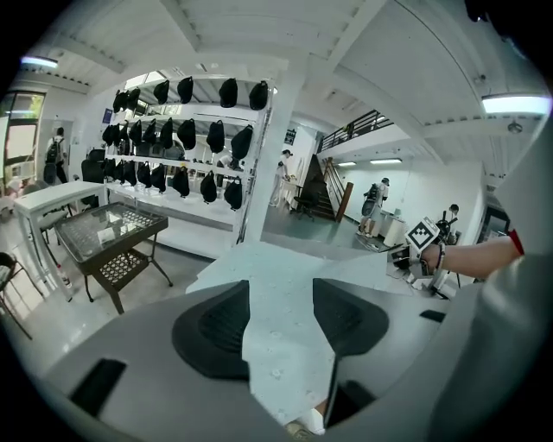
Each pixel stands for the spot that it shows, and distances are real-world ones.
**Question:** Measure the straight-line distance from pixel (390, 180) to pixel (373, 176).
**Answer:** Around 84.8 cm, point to point.

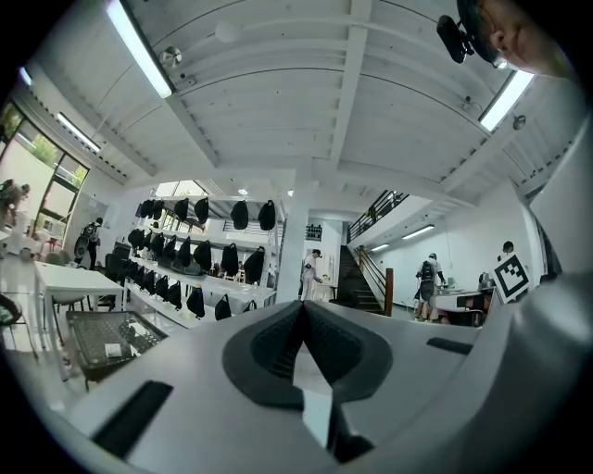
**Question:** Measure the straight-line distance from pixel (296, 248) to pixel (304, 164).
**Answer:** Around 120.9 cm, point to point.

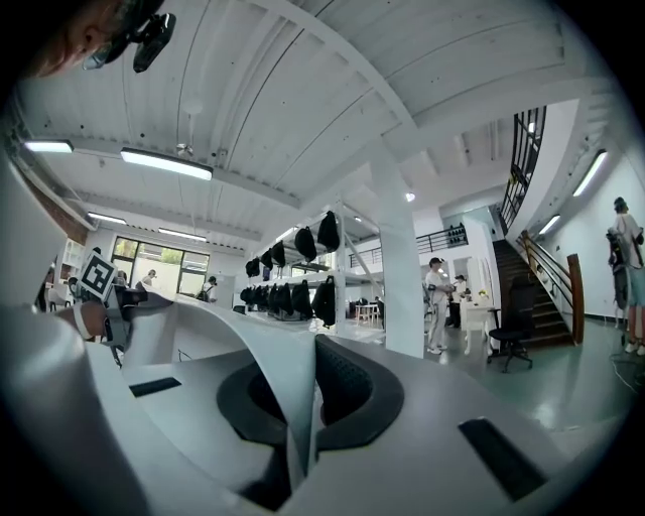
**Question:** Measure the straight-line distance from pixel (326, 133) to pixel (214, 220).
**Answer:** Around 299.5 cm, point to point.

